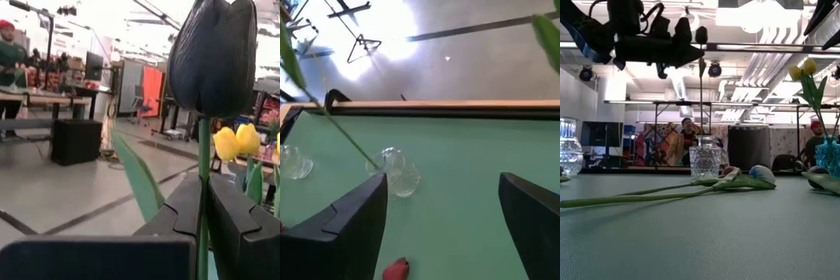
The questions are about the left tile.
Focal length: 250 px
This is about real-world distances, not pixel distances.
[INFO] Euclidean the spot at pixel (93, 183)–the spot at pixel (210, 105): 10 feet.
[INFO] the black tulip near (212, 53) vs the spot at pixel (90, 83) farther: The spot at pixel (90, 83).
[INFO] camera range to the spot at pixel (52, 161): 12 feet.
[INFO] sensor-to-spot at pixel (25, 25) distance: 13 feet.
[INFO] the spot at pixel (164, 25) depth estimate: 17 feet.
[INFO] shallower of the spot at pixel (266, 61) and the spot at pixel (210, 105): The spot at pixel (210, 105).
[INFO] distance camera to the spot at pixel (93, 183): 10 feet.
